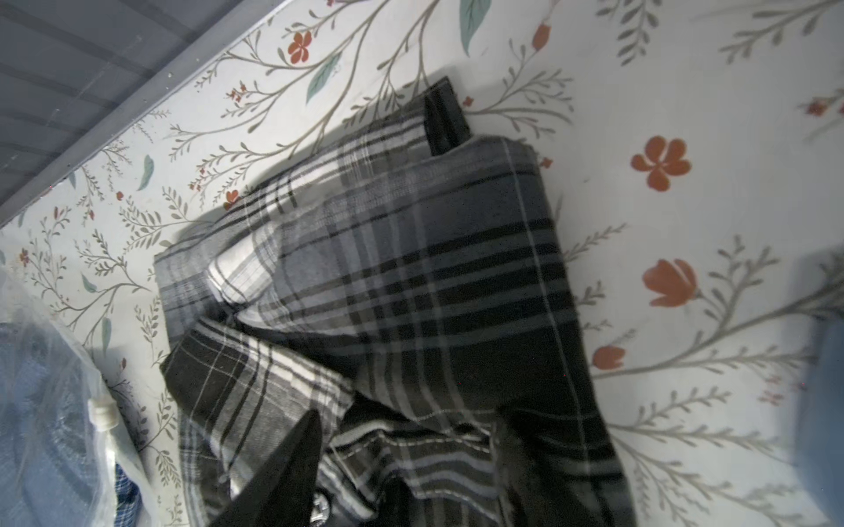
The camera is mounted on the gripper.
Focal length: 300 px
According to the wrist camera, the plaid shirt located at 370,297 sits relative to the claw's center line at 2.7 cm up.
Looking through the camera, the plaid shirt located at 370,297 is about 11.0 cm away.
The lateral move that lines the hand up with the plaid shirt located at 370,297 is 1.6 cm to the left.
